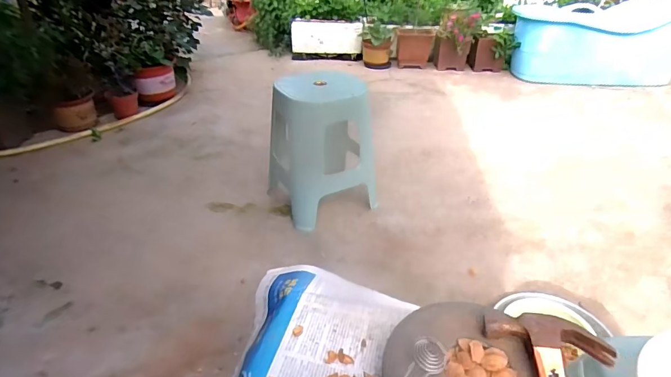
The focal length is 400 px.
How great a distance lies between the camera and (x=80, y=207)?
57.55 inches

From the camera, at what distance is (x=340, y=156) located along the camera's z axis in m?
1.403

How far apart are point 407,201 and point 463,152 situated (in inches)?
19.18

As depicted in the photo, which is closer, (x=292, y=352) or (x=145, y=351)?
(x=292, y=352)

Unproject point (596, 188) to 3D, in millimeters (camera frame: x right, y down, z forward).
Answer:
(1079, 1, 1655)

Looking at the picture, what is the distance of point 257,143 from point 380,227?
30.46 inches

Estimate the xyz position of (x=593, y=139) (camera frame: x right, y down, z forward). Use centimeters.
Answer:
(135.5, -25.9, 210.7)

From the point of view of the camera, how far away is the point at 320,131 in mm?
1343

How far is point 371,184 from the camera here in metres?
1.455

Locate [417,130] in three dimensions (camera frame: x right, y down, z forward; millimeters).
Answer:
(427, -301, 2086)

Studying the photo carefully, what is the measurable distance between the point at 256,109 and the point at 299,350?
183.7 centimetres

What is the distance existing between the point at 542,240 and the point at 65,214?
5.514 feet

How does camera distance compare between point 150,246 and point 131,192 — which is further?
point 131,192

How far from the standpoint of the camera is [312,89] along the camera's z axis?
4.403 ft

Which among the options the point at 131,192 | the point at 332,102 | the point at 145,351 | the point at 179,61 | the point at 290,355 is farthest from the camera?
the point at 179,61

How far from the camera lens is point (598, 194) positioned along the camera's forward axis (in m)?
1.622

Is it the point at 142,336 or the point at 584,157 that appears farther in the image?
the point at 584,157

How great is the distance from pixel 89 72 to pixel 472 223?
1846mm

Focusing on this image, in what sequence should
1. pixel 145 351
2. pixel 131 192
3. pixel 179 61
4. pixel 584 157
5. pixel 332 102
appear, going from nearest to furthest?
pixel 145 351 < pixel 332 102 < pixel 131 192 < pixel 584 157 < pixel 179 61

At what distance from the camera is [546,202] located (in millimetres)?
1625

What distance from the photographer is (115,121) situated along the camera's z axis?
6.562ft

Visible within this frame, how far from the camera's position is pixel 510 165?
230.7 centimetres

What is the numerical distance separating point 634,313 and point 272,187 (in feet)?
4.227
